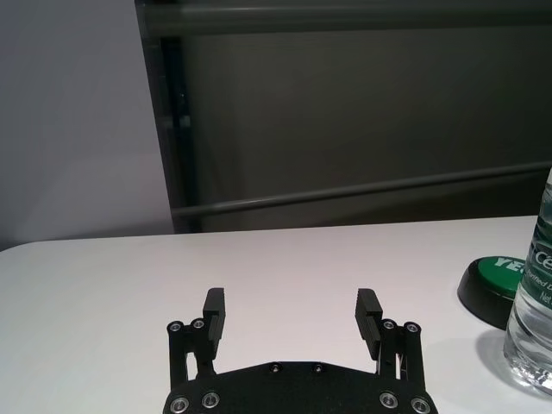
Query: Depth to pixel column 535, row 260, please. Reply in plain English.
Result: In this image, the depth of pixel column 535, row 260 is roughly 8.0 inches.
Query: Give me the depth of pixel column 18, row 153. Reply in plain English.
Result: Seen from the camera, pixel column 18, row 153 lies at a depth of 17.0 inches.
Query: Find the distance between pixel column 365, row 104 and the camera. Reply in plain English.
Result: From where the picture was taken, pixel column 365, row 104 is about 23.5 inches away.
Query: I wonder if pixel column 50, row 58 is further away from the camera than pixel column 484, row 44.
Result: No.
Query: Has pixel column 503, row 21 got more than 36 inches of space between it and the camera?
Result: No.
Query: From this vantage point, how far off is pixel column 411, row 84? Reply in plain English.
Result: The camera is separated from pixel column 411, row 84 by 23.9 inches.
